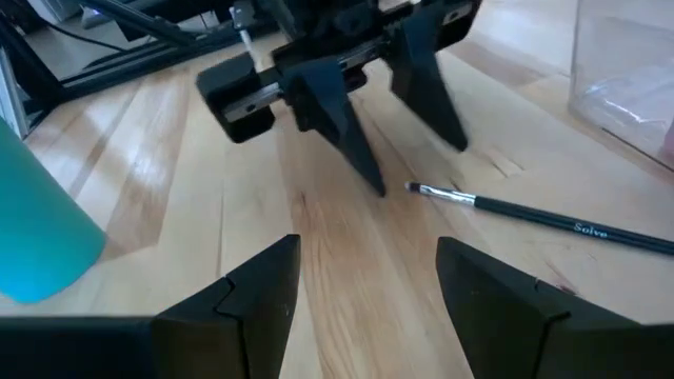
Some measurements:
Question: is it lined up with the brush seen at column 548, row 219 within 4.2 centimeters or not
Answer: Nope.

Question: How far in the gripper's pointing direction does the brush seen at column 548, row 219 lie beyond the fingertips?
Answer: The brush seen at column 548, row 219 is 46 millimeters ahead.

